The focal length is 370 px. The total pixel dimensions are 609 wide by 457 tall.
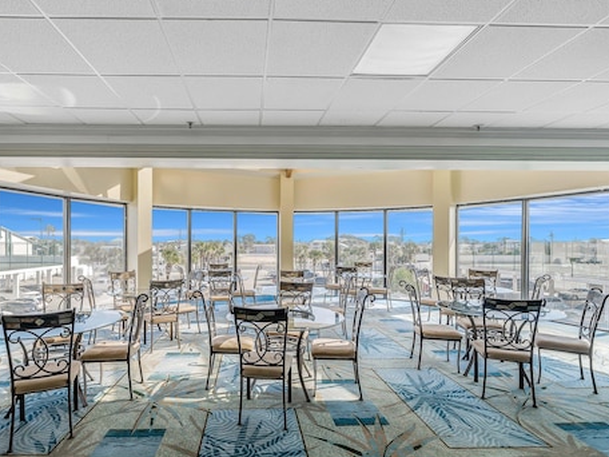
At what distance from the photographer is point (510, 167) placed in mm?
5501

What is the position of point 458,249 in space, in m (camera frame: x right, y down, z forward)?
(3.54, 0.51, 8.99)

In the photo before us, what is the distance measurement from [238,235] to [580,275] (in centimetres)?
732

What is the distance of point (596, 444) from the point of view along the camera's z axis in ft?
10.2

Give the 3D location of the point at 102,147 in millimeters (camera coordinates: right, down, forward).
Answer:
(-2526, -1000, 4329)

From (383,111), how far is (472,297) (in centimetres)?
425

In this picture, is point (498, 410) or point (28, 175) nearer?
point (498, 410)

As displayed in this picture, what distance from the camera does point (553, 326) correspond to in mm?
7327

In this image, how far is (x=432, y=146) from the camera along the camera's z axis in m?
4.87

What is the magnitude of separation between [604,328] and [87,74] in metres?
8.75

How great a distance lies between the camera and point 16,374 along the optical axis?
271cm

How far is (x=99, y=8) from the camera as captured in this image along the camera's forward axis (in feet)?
6.96

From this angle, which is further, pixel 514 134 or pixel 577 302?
pixel 577 302

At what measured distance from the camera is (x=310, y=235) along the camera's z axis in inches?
408

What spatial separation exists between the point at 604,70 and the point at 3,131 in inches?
237

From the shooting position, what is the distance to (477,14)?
2.41 meters

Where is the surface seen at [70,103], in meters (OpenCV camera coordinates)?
(-2.38, -1.26, 3.51)

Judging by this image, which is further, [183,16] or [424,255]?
[424,255]

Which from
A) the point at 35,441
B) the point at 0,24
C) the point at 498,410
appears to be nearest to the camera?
the point at 0,24

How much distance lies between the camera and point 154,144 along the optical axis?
4417 millimetres

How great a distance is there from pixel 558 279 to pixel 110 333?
8.29 m

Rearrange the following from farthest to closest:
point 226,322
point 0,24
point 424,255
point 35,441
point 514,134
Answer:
point 424,255 → point 226,322 → point 514,134 → point 35,441 → point 0,24

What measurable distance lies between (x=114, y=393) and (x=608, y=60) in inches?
206
